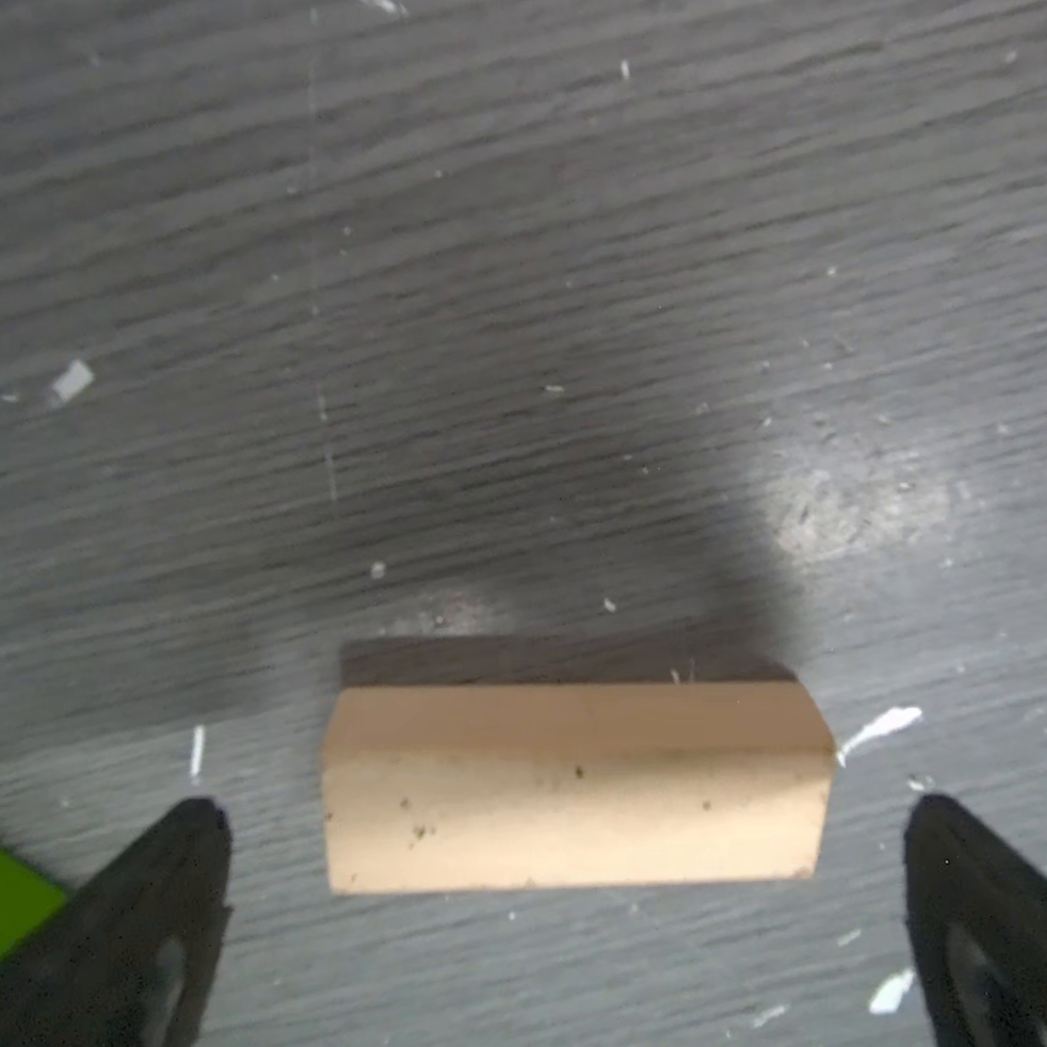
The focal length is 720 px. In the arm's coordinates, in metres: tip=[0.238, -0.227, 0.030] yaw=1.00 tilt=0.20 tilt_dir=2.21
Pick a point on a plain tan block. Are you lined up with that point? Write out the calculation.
Plain tan block: pixel (479, 785)
Going straight down, the gripper lands at: (543, 801)
Gap right in the picture: about -0.009 m
Gap up in the picture: about 0.003 m
Picture right, in the arm's axes = (cos(yaw), sin(yaw)) = (cos(1.00), sin(1.00)) = (0.540, 0.841)
Picture up, in the arm's axes = (-sin(yaw), cos(yaw)) = (-0.841, 0.540)
Move = gap right * picture right + gap up * picture up = -0.009 * (0.540, 0.841) + 0.003 * (-0.841, 0.540) = (-0.007, -0.006) m
New position = tip + move = (0.238, -0.227) + (-0.007, -0.006) = (0.231, -0.233) m
Distance to move = sqrt((-0.007)^2 + (-0.006)^2) = 0.009 m
Lined up (within 0.02 m)? 0.009 < 0.02, so yes
